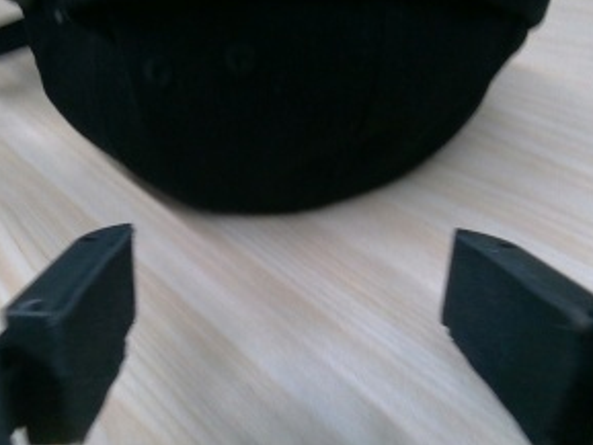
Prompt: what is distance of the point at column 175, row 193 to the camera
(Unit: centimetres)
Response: It's about 17.1 cm away.

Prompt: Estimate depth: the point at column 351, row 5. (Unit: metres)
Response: Around 0.124 m.

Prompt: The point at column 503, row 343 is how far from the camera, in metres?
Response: Maybe 0.083 m.

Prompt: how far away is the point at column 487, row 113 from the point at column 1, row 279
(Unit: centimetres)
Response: Roughly 22.4 cm.

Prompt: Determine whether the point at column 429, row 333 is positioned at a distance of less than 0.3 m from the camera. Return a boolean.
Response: true

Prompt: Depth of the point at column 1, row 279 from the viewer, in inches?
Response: Maybe 6.0 in.

